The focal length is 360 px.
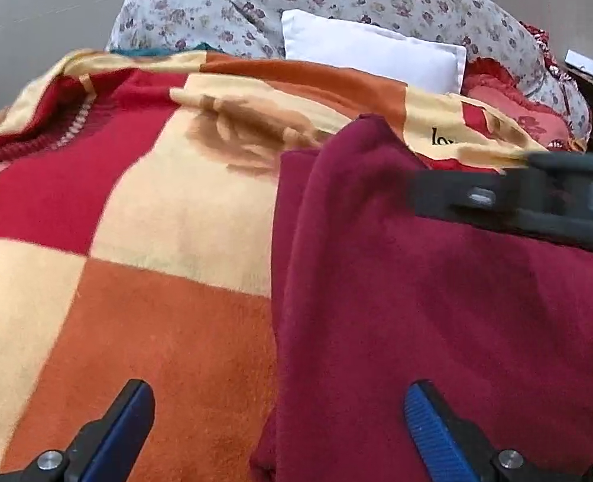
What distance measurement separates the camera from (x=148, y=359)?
0.147m

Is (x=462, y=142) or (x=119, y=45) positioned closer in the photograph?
(x=462, y=142)

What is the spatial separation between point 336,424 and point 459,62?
0.835 m

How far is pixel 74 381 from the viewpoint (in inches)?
5.12

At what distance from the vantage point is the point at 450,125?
16.49 inches

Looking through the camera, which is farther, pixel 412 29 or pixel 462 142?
pixel 412 29

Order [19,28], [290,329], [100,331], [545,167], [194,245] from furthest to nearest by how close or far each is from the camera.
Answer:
[19,28] > [194,245] > [100,331] > [290,329] > [545,167]

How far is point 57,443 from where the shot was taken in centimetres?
10.8

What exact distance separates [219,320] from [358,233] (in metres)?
0.076

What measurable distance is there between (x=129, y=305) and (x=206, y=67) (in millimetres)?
309

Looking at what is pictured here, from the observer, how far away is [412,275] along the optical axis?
15.4 cm

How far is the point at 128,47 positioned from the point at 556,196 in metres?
0.854

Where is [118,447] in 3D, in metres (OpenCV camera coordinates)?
(-0.045, 0.051, 0.074)

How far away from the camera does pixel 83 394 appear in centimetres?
12.7

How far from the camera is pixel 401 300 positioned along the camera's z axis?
146 millimetres

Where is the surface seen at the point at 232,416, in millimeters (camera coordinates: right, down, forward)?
(-27, 74, 140)

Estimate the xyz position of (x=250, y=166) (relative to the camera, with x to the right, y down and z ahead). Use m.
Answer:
(-0.031, -0.052, 0.246)

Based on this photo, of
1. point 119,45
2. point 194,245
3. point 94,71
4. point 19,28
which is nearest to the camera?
point 194,245

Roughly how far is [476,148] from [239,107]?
0.291 m

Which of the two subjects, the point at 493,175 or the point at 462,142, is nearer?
the point at 493,175

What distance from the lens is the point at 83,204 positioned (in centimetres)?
19.1

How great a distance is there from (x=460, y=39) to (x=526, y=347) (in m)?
0.848

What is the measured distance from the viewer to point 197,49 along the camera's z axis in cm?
67.3
